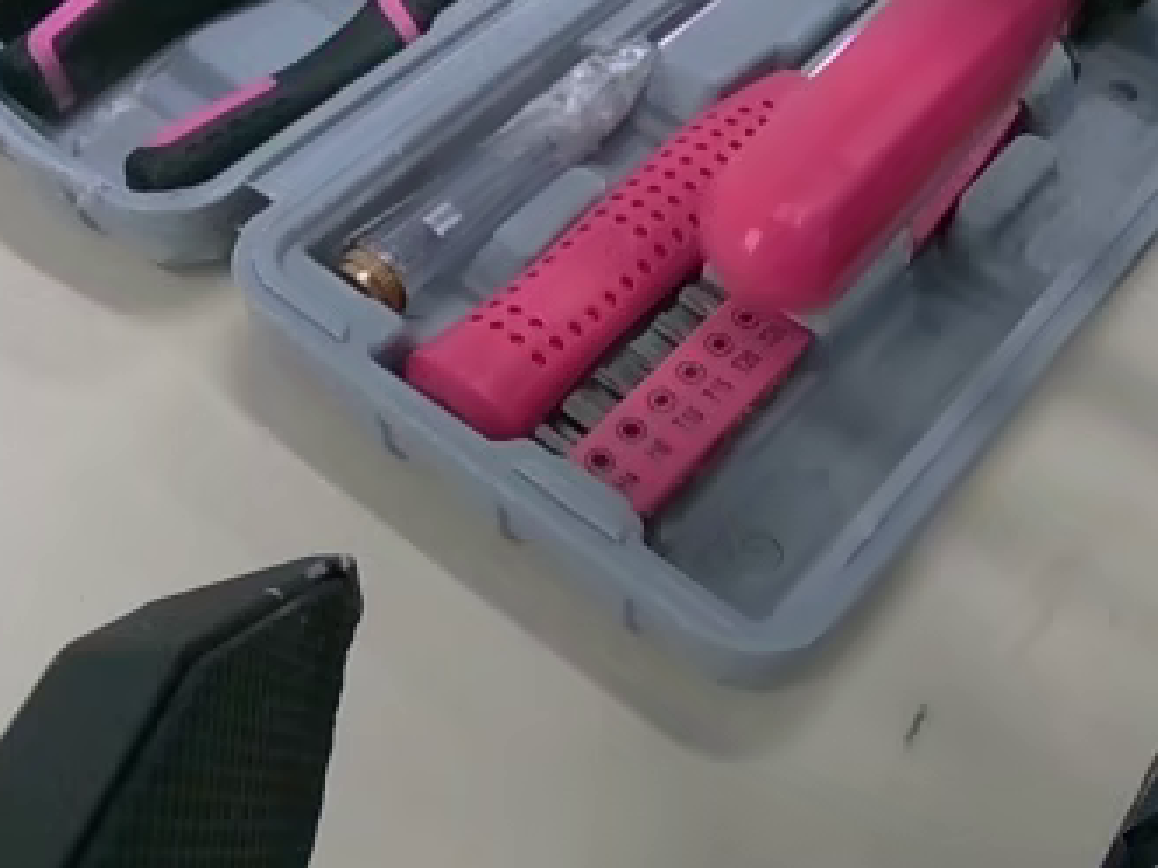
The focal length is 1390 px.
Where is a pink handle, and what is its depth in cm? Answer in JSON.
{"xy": [883, 134], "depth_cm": 17.3}
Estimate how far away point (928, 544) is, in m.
0.228
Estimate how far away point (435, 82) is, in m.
0.255
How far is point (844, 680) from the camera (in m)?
0.213
